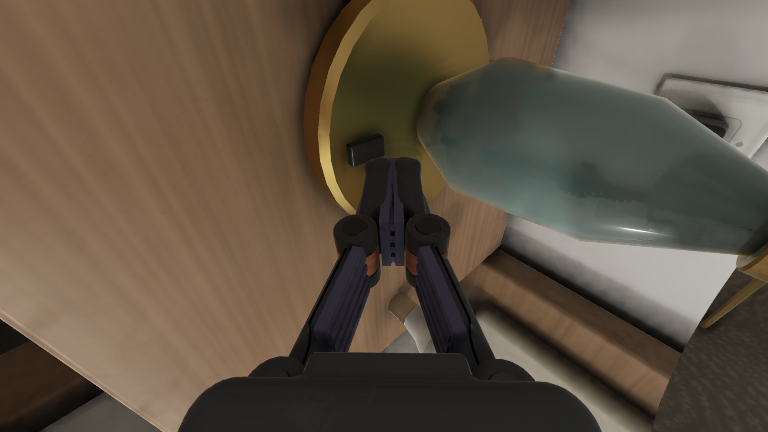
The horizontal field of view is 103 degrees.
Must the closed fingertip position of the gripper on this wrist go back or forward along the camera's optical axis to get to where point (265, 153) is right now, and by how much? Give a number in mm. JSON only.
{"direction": "forward", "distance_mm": 21}

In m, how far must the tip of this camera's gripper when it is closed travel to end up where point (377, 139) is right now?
0.044

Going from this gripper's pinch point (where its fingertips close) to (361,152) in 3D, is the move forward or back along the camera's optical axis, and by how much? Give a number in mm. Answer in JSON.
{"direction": "forward", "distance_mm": 27}

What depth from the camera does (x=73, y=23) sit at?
9.5 cm

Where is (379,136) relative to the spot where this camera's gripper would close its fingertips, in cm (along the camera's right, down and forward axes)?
(-0.7, -3.5, 3.0)

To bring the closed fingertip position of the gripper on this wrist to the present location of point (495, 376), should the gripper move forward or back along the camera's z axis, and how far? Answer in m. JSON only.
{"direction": "back", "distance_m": 0.073}

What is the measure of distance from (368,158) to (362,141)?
0.034ft

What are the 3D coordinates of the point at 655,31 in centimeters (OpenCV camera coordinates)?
(24.4, -16.6, 27.6)

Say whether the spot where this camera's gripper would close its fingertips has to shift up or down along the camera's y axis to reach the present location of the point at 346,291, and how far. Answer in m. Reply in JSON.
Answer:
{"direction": "down", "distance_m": 0.030}

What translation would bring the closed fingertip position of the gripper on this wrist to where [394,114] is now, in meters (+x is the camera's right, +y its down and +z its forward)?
(0.002, -0.050, 0.040)

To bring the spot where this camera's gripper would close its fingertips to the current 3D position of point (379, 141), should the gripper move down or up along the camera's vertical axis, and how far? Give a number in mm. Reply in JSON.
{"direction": "up", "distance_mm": 32}

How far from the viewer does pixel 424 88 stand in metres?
0.183

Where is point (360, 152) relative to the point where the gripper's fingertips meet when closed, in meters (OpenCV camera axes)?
(-0.017, -0.025, 0.026)

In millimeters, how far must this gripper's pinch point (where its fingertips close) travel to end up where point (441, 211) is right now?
186

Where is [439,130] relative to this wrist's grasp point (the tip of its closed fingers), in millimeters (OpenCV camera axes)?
(26, -37, 28)

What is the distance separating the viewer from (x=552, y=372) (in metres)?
0.429

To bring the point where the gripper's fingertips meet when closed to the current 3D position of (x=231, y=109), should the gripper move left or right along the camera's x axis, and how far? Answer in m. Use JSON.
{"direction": "left", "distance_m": 0.072}

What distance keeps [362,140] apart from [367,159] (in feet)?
0.035

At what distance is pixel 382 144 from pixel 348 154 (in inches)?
0.80

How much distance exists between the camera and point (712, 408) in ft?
0.546
